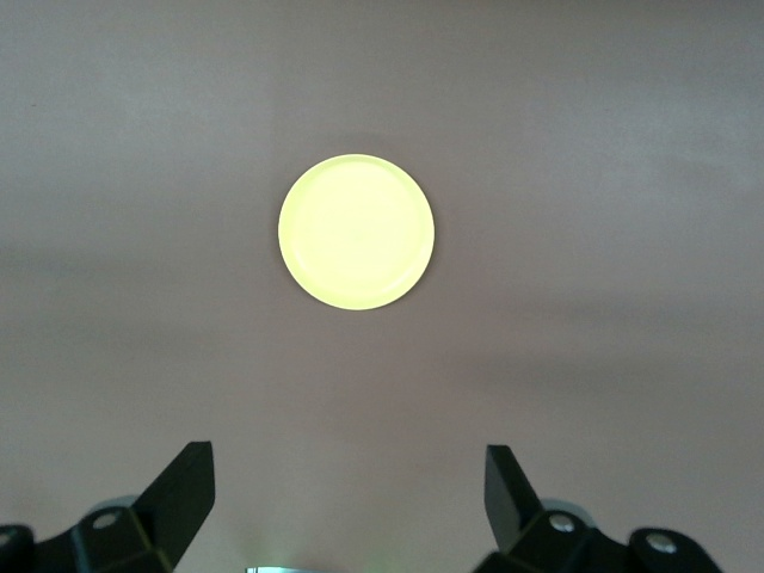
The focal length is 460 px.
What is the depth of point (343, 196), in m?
0.550
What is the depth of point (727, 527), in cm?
64.7
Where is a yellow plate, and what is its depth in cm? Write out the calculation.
Position in the image: (356, 227)
Edge pixels: (301, 177), (411, 287)
Size in the image = sqrt((411 - 301)^2 + (287 - 177)^2) = 156 px
Real size: about 18.4 cm
Depth = focal length * real size / size in the image = 460 * 18.4 / 156 = 54.3 cm
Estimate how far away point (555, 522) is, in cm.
10.4
